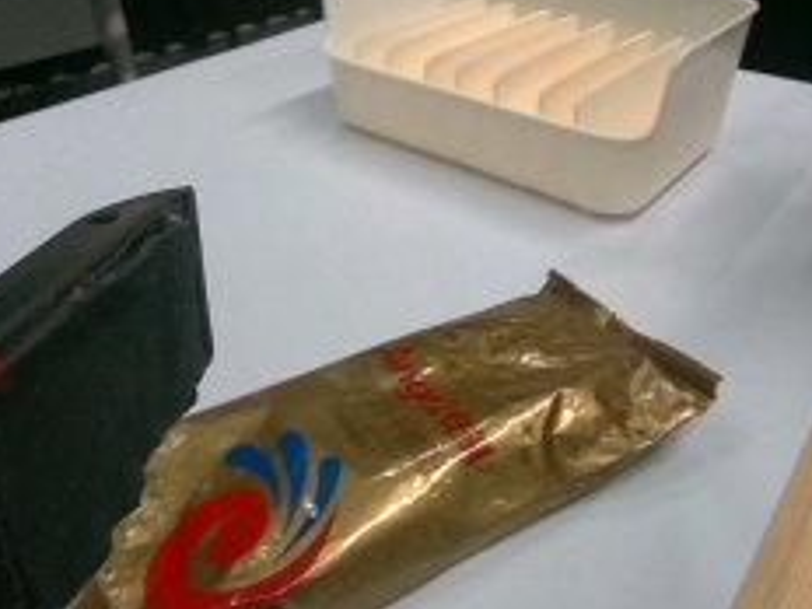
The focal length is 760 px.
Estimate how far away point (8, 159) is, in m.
0.438
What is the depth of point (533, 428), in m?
0.233
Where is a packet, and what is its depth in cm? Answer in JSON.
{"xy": [334, 484], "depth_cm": 21.0}
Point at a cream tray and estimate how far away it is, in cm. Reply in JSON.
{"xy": [540, 68], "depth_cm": 41.1}
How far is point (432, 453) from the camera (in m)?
0.221
